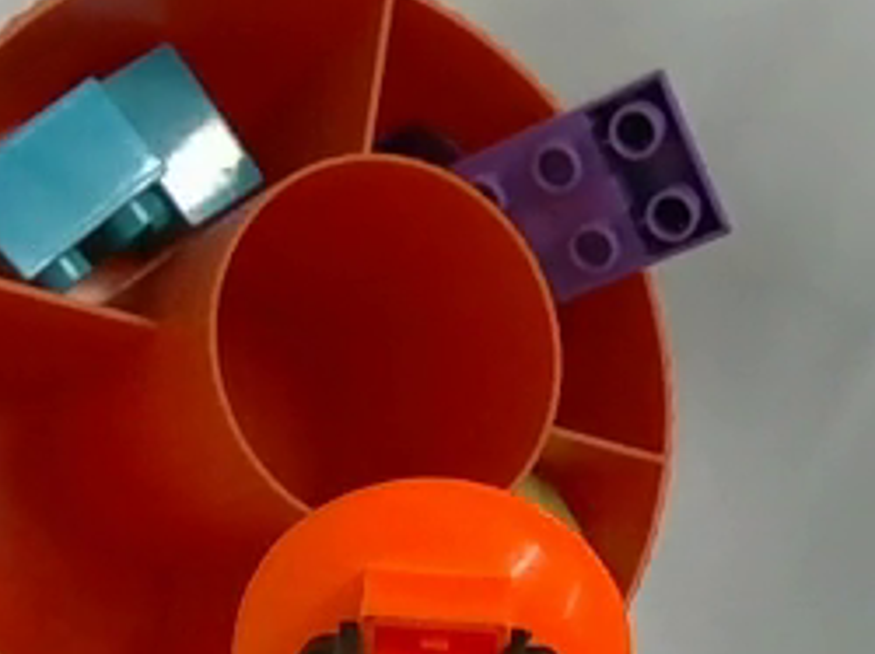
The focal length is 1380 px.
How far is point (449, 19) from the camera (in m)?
0.253
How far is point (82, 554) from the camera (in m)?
0.284
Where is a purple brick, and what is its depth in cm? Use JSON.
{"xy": [603, 187], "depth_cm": 24.9}
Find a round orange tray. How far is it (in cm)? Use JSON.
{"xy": [75, 466], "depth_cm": 27.1}
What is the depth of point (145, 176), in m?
0.225
